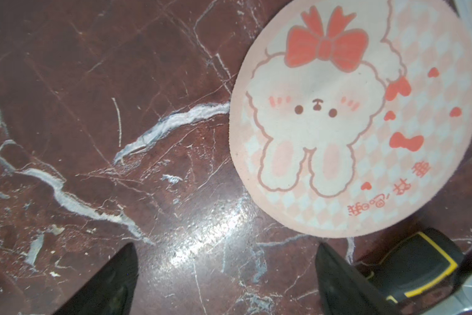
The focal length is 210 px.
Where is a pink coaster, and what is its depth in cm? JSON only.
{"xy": [354, 103], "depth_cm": 14.9}
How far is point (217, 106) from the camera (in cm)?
15.0
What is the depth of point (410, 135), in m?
0.15
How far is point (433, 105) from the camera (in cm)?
15.0
